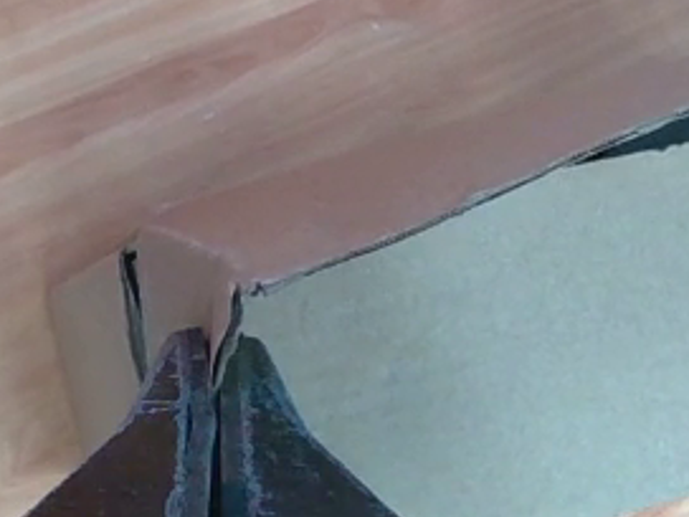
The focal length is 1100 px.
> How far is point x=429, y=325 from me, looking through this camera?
~7.1 in
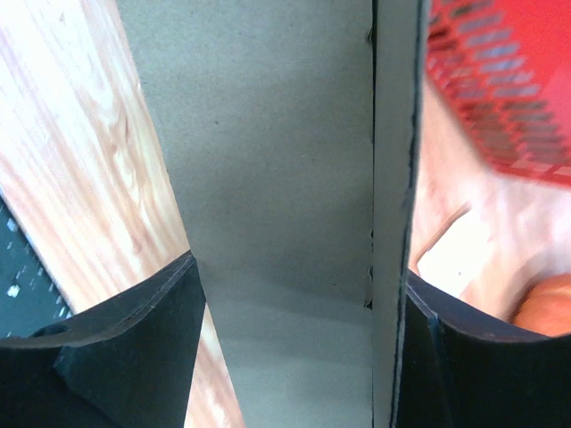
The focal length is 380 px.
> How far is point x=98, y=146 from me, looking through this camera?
~10.5 in
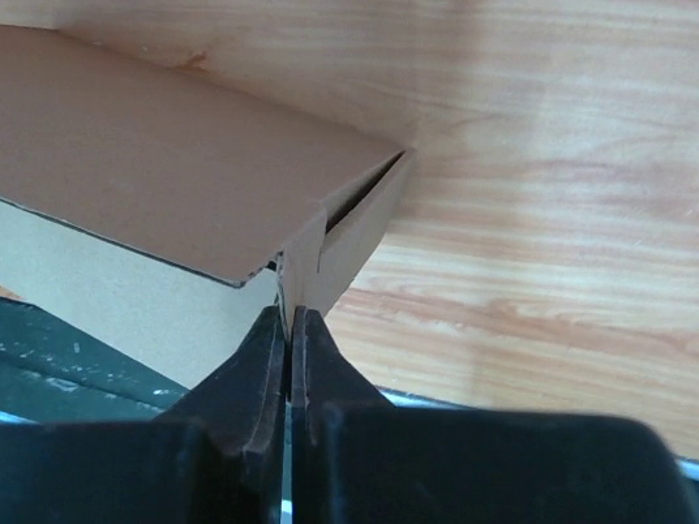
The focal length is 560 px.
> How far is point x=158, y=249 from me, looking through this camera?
~5.0 in
